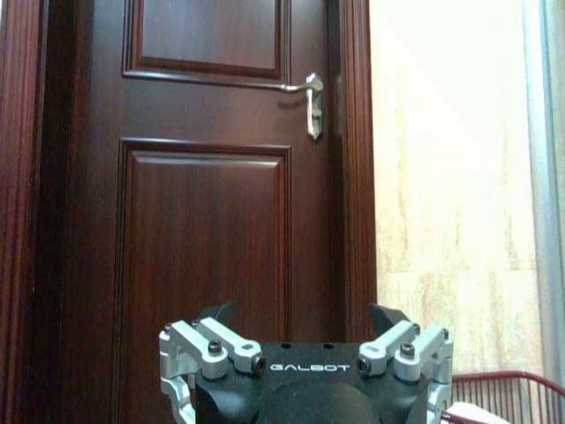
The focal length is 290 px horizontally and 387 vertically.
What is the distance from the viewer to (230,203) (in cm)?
77.2

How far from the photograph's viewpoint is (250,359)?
133 millimetres

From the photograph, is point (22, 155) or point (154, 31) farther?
point (154, 31)

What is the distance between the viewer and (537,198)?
80.6cm

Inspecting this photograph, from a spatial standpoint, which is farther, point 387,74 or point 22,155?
point 387,74

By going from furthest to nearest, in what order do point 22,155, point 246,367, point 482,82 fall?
1. point 482,82
2. point 22,155
3. point 246,367

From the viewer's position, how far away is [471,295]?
760 mm

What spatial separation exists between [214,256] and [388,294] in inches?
18.03

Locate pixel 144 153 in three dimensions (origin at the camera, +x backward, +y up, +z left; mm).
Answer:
(-741, 120, 371)

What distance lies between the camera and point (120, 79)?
0.746 m

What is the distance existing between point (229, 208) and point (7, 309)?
0.478 m

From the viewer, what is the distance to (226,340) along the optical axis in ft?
0.477

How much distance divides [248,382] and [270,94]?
0.756m

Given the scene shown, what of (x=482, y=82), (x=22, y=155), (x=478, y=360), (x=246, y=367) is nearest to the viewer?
(x=246, y=367)

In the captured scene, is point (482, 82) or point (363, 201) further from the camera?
point (482, 82)

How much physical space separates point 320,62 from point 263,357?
822 millimetres

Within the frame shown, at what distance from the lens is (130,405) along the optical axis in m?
0.691

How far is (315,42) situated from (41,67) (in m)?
0.682

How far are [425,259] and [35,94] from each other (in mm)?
963

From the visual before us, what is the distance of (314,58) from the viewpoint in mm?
848

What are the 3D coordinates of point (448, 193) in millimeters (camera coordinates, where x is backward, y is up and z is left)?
(-776, 45, -442)

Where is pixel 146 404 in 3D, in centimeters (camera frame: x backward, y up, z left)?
(-69.9, -35.0, 34.5)

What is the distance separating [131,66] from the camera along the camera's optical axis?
75.5 centimetres
